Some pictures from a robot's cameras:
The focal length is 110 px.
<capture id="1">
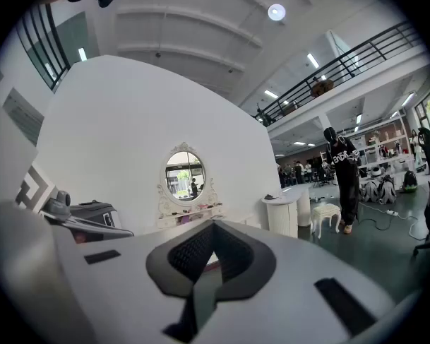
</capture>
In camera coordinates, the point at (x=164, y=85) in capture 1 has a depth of 114.5 cm.
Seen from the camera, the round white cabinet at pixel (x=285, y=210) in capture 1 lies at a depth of 111.3 cm.
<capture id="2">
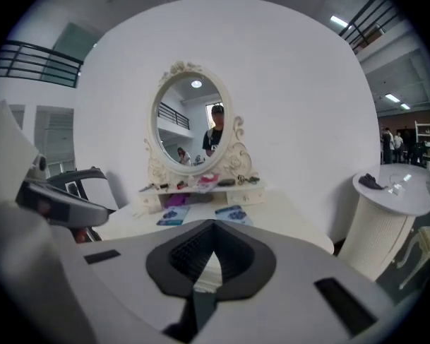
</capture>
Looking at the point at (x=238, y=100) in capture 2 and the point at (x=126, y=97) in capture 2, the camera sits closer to the point at (x=238, y=100) in capture 2.
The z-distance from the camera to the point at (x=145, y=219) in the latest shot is 41.7 cm.
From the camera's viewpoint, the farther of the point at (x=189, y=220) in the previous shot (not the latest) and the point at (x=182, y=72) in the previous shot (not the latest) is the point at (x=182, y=72) in the previous shot (not the latest).
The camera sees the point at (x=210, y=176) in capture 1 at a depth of 125.4 cm.
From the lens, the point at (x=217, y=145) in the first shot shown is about 137.5 cm away.
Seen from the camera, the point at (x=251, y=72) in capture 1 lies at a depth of 352.8 cm.
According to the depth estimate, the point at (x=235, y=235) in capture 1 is 8.0 cm from the camera.
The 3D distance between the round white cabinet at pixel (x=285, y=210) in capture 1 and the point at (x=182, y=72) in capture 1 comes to 538.8 cm.
